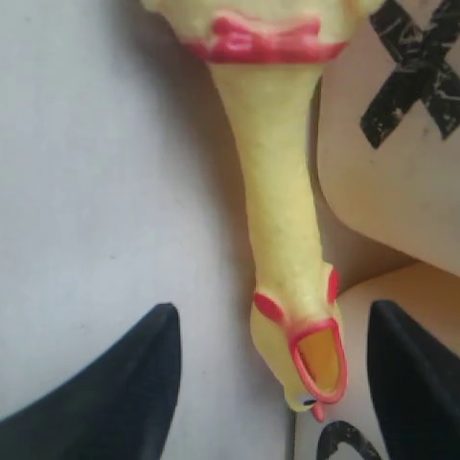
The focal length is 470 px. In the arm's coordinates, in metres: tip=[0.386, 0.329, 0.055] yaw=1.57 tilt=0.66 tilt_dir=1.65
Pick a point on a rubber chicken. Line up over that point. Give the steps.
Rubber chicken: pixel (267, 50)
Where the gripper would land: (150, 246)
Error right in the image ≈ 0.018 m
Error up in the image ≈ 0.069 m
Image right, in the arm's axes = (cos(yaw), sin(yaw)) = (cos(1.57), sin(1.57)) = (0.001, 1.000)
Image up, in the arm's axes = (-sin(yaw), cos(yaw)) = (-1.000, 0.001)
Move = error right · image right + error up · image up = 0.018 · (0.001, 1.000) + 0.069 · (-1.000, 0.001) = (-0.069, 0.018) m
New position = tip + move = (0.386, 0.329) + (-0.069, 0.018) = (0.317, 0.347) m
Length of the move = √((-0.069)² + 0.018²) = 0.071 m
Lined up already (within 0.02 m)? 0.071 ≥ 0.02, so no
